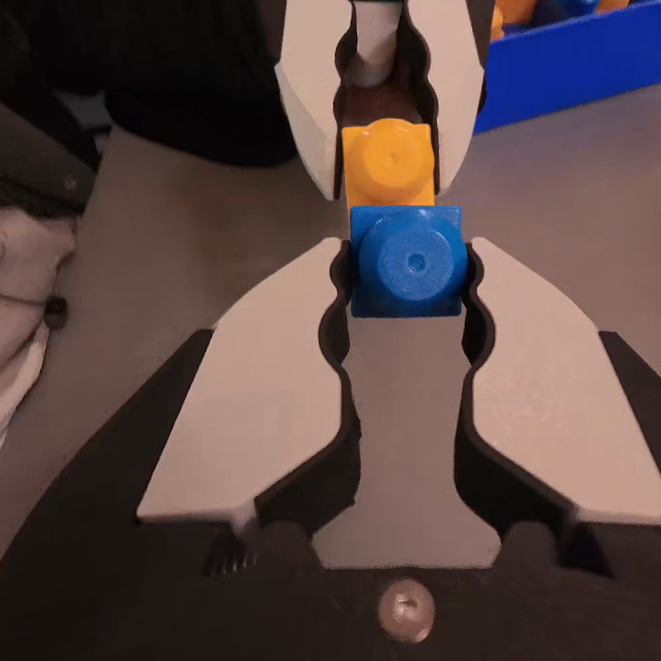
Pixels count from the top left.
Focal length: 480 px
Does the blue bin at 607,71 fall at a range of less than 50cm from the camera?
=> yes
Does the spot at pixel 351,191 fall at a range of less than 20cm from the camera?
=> yes
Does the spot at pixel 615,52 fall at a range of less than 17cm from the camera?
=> no
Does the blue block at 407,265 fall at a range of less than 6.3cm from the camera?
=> no
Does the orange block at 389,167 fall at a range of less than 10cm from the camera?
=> no
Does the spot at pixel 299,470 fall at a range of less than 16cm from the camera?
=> yes
